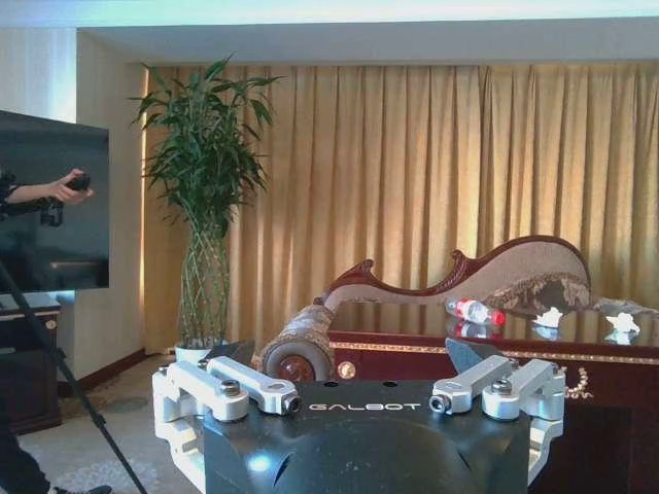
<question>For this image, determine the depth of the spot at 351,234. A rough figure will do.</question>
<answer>3.1 metres</answer>
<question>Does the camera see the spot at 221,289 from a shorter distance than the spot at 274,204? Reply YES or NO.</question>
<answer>YES</answer>
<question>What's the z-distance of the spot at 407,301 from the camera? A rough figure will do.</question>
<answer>2.5 metres</answer>
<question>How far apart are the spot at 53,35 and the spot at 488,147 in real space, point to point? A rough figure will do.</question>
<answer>3.0 metres</answer>
